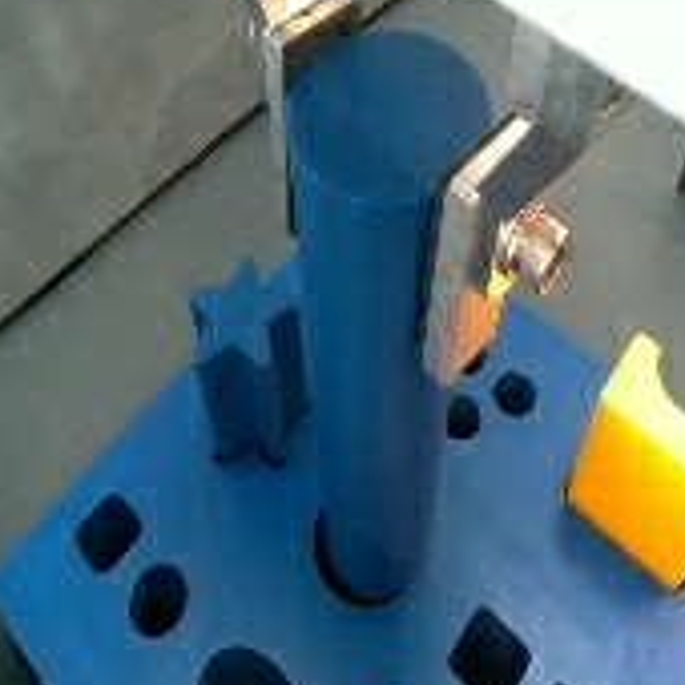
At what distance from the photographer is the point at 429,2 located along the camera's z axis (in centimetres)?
53.3

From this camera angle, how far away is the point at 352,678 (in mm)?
219

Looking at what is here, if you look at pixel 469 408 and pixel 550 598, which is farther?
pixel 469 408

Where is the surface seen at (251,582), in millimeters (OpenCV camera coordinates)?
(-35, 69, 239)

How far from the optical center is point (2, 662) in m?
0.254

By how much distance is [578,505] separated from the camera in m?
0.247

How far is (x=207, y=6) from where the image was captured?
0.444m

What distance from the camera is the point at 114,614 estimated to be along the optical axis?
0.234 meters

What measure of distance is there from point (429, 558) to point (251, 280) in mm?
106

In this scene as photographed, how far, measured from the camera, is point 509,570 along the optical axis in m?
0.236

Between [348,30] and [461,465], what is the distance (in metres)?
0.154

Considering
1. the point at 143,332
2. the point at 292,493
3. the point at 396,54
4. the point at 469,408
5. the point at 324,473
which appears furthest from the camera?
the point at 143,332

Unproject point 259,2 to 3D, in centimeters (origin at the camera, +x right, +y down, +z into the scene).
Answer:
(-1.7, -5.2, 13.1)

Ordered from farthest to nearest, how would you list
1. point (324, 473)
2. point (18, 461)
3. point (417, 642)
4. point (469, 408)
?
1. point (18, 461)
2. point (469, 408)
3. point (417, 642)
4. point (324, 473)

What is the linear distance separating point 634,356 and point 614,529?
0.172ft

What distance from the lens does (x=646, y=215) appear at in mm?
400

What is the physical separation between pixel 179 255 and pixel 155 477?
163mm

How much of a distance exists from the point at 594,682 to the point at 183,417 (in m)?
0.182

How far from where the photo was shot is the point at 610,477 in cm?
22.7

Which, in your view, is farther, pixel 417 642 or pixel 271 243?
pixel 271 243

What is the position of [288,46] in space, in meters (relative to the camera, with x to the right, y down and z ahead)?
(-0.011, -0.046, 0.135)

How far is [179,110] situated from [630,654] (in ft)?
1.190
